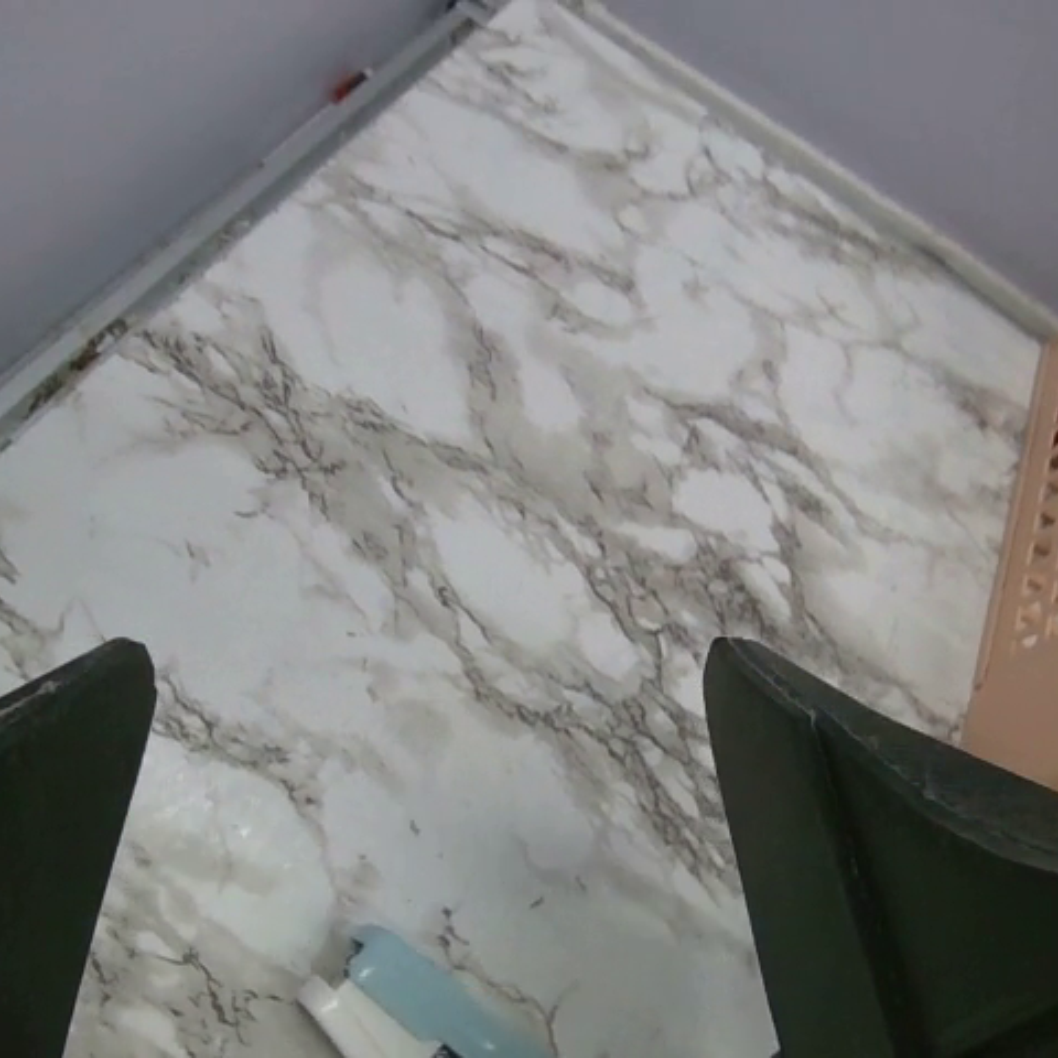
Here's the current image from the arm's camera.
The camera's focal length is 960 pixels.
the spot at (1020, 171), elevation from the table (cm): 5.7
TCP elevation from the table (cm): 22.9
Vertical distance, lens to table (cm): 36.9
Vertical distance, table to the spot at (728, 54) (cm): 1.5
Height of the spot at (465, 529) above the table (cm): 0.0
